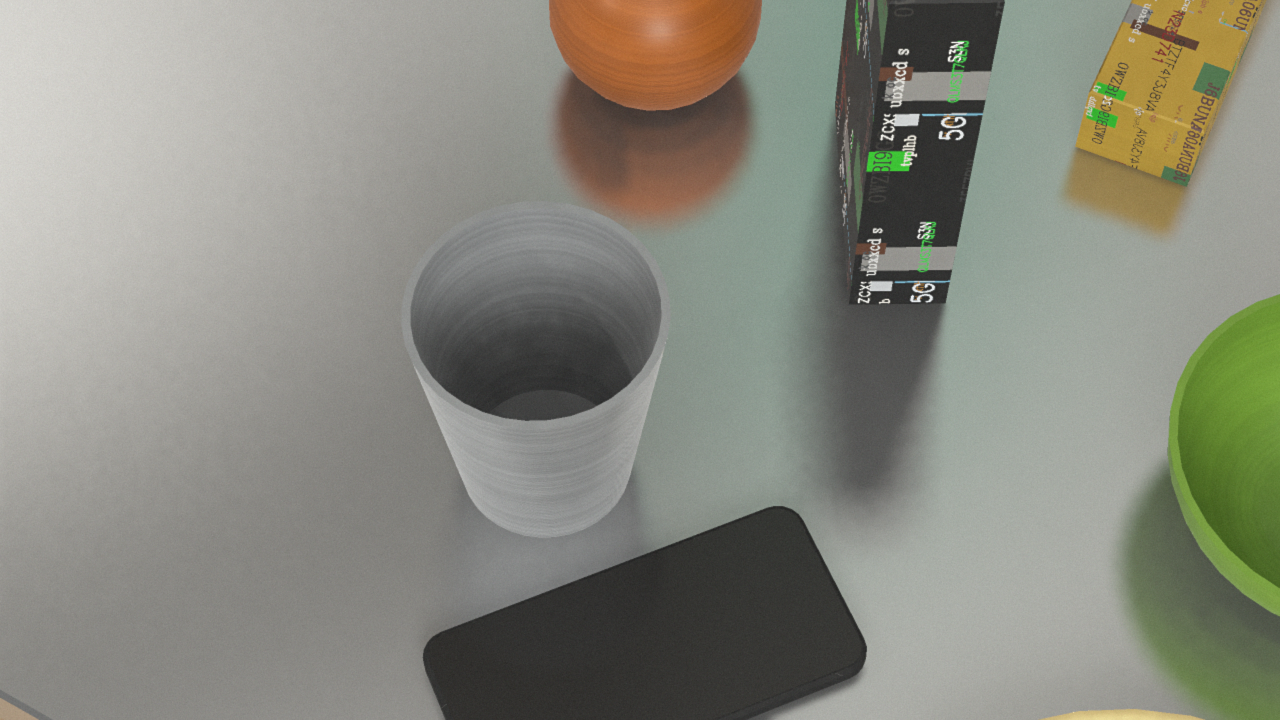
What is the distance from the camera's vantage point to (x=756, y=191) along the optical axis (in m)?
0.97

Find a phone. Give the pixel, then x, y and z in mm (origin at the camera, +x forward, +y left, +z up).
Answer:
[661, 635], at (860, -8, -96)

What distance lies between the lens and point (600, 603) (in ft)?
2.84

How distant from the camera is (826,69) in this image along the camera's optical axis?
3.277 feet

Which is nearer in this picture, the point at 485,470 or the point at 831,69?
the point at 485,470

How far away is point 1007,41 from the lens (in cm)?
100.6

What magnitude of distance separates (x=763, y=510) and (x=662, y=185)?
15.3cm

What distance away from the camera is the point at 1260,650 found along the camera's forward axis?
0.86 meters

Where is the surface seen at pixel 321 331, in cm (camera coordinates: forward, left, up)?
(93.4, 12.1, 1.1)

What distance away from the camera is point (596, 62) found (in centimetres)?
94.3

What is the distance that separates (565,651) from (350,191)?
220 mm

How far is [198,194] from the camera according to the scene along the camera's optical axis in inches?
38.08

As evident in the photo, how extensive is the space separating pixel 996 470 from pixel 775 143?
0.17 meters

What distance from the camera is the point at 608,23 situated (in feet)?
3.06

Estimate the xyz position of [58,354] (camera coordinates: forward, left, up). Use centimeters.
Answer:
(92.9, 22.0, 0.2)

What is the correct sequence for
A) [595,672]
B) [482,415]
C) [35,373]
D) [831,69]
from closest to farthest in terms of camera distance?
[482,415]
[595,672]
[35,373]
[831,69]

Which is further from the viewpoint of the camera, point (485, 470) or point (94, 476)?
point (94, 476)

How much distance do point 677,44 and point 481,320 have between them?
140 mm
